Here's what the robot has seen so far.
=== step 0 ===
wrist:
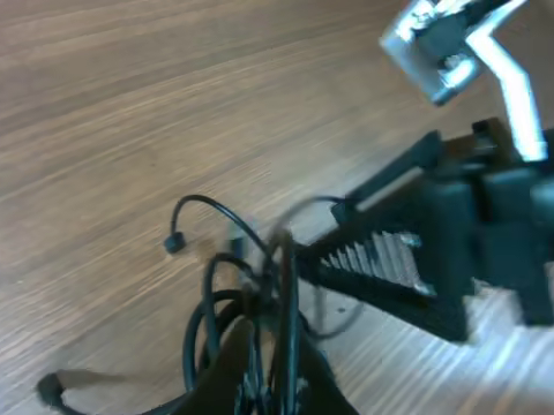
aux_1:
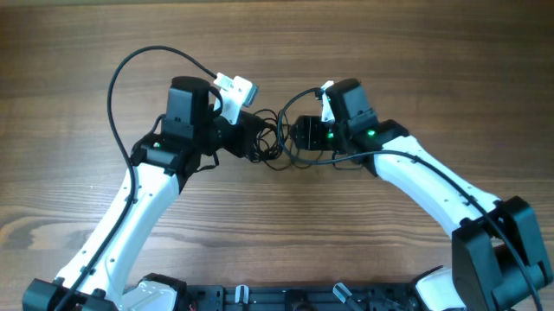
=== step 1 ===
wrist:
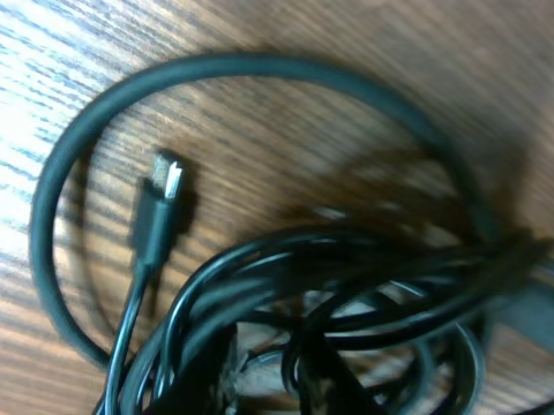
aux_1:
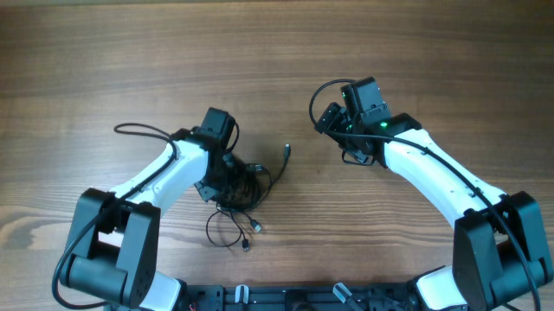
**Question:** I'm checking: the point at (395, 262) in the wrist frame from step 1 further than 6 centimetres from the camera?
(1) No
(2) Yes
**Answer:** 2

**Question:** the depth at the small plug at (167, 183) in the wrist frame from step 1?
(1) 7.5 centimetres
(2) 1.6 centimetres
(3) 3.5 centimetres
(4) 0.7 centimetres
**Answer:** 1

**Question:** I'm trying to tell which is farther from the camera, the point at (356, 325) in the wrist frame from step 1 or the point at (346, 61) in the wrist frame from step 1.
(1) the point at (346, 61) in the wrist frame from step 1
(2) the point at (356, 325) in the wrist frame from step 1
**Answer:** 2

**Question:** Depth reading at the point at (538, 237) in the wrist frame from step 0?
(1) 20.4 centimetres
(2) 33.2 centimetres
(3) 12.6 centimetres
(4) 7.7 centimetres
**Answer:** 3

